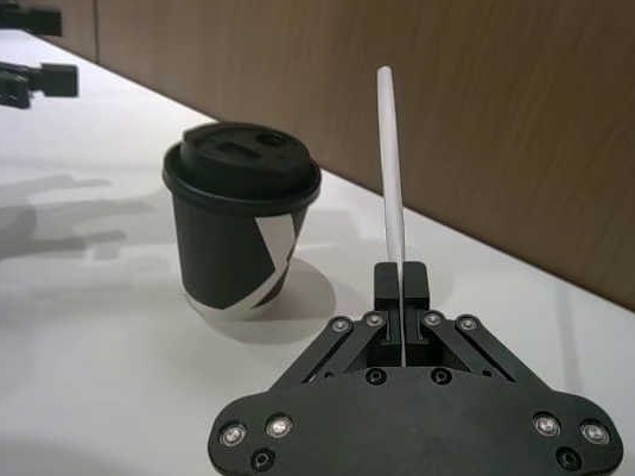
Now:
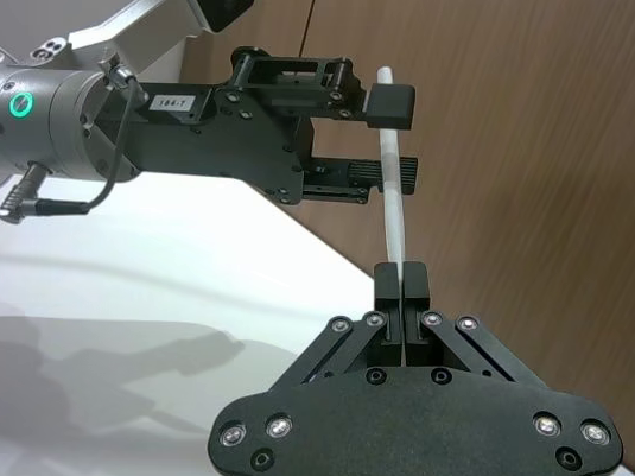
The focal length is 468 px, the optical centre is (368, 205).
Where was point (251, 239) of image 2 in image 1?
[80, 105]
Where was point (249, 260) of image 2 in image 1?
[80, 125]
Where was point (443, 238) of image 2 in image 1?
[292, 65]
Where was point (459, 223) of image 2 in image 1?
[306, 45]
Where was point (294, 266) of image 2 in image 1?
[138, 125]
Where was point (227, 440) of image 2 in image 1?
on the gripper
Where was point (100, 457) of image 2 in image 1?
out of view
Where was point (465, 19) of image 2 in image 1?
out of view
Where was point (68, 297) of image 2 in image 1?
out of view
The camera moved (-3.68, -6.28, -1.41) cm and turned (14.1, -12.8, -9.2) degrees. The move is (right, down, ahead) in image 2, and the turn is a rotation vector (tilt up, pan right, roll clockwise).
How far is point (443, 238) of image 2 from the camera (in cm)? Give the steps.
In image 1: (292, 65)
Lens distortion: small
Without the rotation = (292, 65) rotated by (-14.1, 12.8, 9.2) degrees = (411, 183)
Shift in y = 183 - 238 = -55 px
Pixels from centre = 183 - 205 = -22 px
Depth = (focal length * move down - pixels from centre * move ahead) / shift = (468 * (-6.28) - (-22) * (-1.41)) / (-55) = (-2939.04 - 31.02) / (-55) = -2970.06 / (-55) = 54.0 cm
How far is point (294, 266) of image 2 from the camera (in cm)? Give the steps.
In image 1: (138, 125)
Lens distortion: small
Without the rotation = (138, 125) rotated by (-14.1, 12.8, 9.2) degrees = (265, 218)
Shift in y = 218 - 266 = -48 px
Pixels from centre = 218 - 205 = 13 px
Depth = (focal length * move down - pixels from centre * move ahead) / shift = (468 * (-6.28) - 13 * (-1.41)) / (-48) = (-2939.04 - (-18.33)) / (-48) = -2920.71 / (-48) = 60.8 cm
